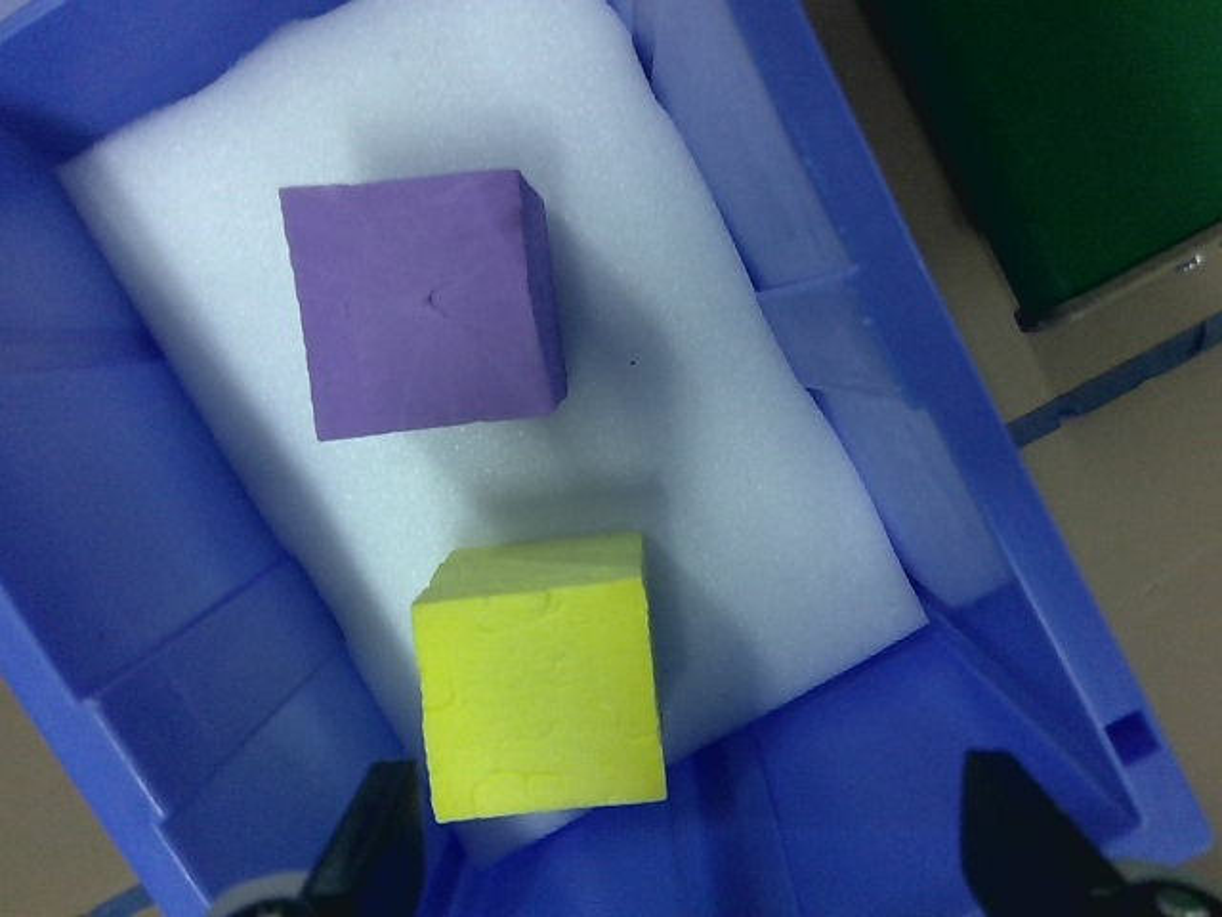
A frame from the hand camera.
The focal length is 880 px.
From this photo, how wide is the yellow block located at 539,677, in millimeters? Side to side, the width of the yellow block located at 539,677 is about 60 mm.
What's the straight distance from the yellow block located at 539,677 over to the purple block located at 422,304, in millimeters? From the yellow block located at 539,677 to the purple block located at 422,304 it is 96 mm.
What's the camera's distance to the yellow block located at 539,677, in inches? In this image, the depth of the yellow block located at 539,677 is roughly 8.8 in.
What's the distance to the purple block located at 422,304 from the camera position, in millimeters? The purple block located at 422,304 lies at roughly 209 mm from the camera.
